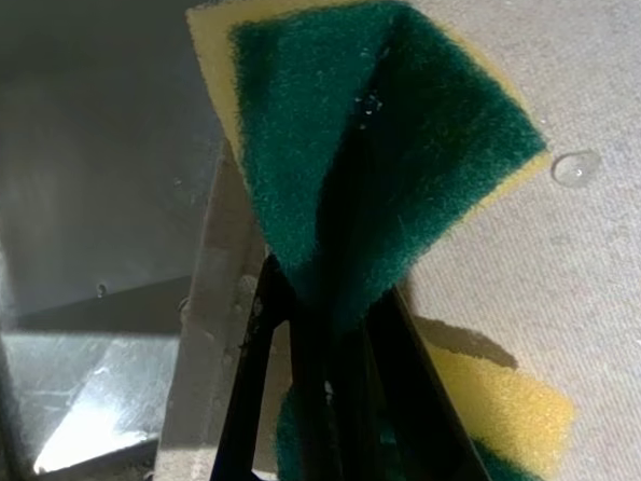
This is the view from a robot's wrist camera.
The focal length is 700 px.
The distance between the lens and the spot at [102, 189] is 16.2 in.
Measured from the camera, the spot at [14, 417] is 15.8 in away.
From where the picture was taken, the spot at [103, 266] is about 16.4 in away.
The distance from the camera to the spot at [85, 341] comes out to 16.5 in.
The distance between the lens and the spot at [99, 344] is 16.6 in.
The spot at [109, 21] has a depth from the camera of 15.7 in.
